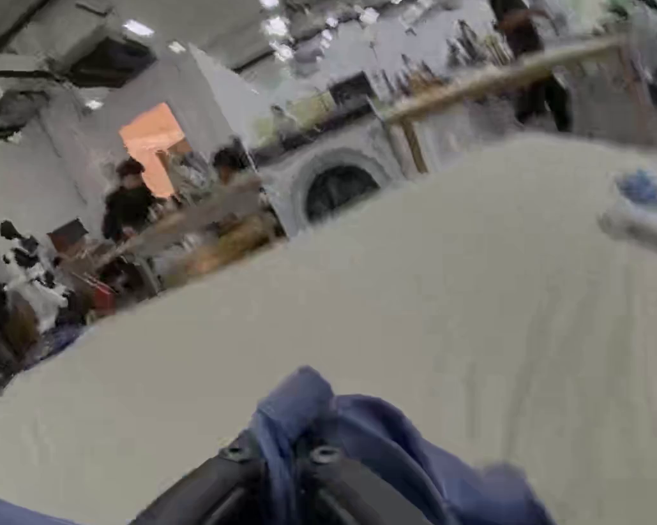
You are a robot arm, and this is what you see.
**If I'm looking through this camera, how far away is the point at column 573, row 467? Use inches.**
9.9 inches

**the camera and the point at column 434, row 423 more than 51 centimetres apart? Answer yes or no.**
no

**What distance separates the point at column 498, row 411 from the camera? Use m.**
0.352 metres

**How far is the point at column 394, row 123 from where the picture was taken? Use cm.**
150.1 centimetres

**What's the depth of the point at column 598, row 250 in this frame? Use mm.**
506 millimetres

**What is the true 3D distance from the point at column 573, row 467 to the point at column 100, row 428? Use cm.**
79.6 centimetres

